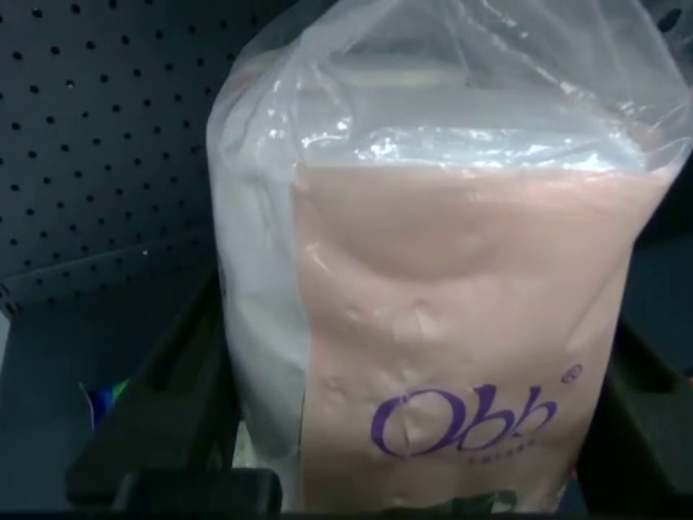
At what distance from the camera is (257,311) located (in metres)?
0.079

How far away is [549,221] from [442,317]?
21 millimetres

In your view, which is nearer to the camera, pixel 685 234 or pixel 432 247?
pixel 432 247

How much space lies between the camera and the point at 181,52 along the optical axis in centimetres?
39.3

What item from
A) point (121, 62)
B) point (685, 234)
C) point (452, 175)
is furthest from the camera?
point (685, 234)

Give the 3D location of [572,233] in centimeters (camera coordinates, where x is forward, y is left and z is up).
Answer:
(6.9, -3.3, 0.4)

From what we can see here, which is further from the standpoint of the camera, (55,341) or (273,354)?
(55,341)

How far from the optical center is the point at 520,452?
0.085 meters

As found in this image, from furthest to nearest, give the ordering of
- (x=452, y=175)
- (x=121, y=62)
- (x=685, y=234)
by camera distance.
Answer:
(x=685, y=234)
(x=121, y=62)
(x=452, y=175)

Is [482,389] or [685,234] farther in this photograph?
[685,234]

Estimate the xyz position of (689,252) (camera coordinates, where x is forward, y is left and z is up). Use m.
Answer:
(0.507, -0.374, 0.009)

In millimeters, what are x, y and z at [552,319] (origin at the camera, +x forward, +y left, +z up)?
(75, -33, -10)

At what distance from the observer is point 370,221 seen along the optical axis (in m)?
0.067

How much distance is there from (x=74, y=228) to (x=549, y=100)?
0.477m

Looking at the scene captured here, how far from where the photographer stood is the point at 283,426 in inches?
3.41

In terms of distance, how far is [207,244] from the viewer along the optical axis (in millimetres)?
512

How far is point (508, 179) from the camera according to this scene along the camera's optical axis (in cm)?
6.5

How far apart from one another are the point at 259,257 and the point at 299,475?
0.141 ft

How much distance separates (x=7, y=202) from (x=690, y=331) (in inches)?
24.42

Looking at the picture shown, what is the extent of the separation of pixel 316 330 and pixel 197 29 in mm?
384

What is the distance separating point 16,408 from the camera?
0.396 m

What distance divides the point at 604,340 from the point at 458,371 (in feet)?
0.090

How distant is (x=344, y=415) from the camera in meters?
0.081
